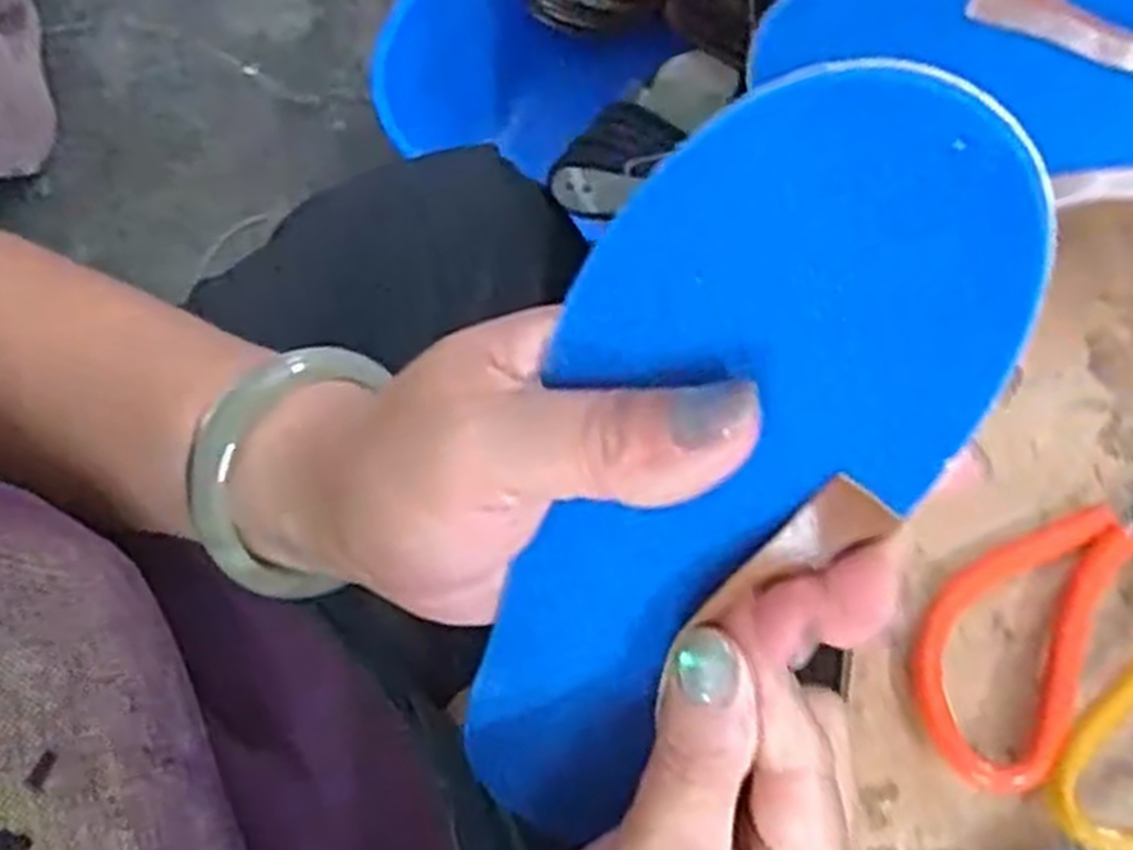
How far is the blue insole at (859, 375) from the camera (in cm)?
22.4
